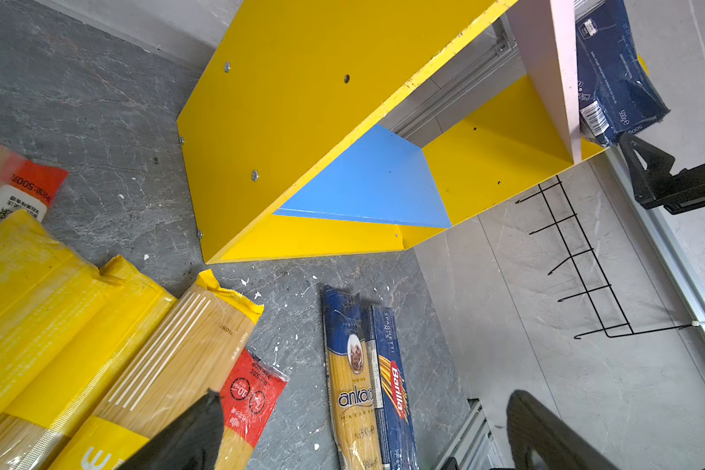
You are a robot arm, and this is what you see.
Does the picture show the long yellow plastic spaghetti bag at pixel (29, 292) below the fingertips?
No.
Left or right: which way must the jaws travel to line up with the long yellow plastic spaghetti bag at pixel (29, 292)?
The long yellow plastic spaghetti bag at pixel (29, 292) lies to the gripper's left.
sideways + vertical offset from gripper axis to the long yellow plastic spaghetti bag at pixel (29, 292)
Aligning the claw with the long yellow plastic spaghetti bag at pixel (29, 292) in the tool frame takes 241 mm left and 34 mm down.
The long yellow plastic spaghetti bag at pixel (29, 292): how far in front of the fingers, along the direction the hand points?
To be level with the long yellow plastic spaghetti bag at pixel (29, 292), the gripper must still advance 113 mm.
